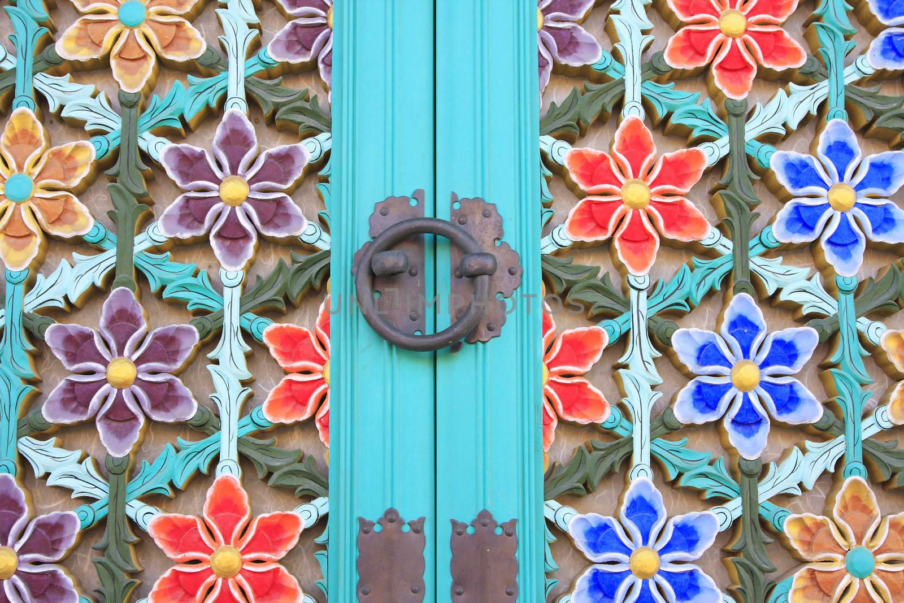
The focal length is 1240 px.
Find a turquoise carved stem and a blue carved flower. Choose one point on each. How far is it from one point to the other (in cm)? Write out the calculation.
Turquoise carved stem: at (230, 373), depth: about 106.8 cm
Blue carved flower: at (746, 376), depth: about 107.1 cm
Offset across the image: about 44.6 cm
Depth offset = 107.1 - 106.8 = 0.3 cm
Distance = sqrt(offset across the image^2 + depth offset^2) = sqrt(44.6^2 + 0.3^2) = 44.6 cm
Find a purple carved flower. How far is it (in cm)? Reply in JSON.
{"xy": [121, 373], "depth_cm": 107.0}
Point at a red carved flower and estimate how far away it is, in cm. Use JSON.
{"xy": [635, 194], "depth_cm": 109.3}
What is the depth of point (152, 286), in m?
1.084
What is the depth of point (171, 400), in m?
1.068
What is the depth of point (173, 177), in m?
1.098
